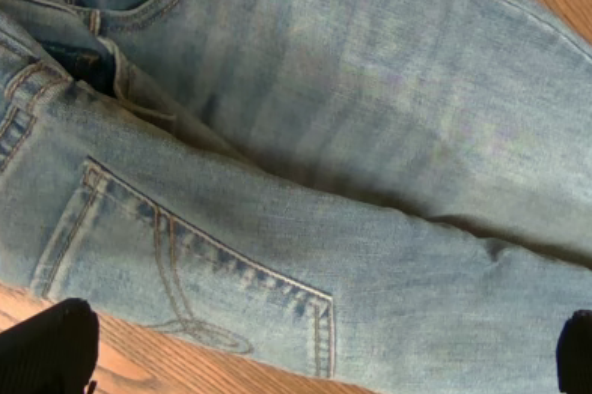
Input: To push the back pocket away from the gripper, which side of it should your hand go on, left or right, as seen from the camera?
Output: right
Input: If a marble started at the back pocket and rolled straight toward the right edge of the photo, would it cross the photo's centre line?
Output: yes
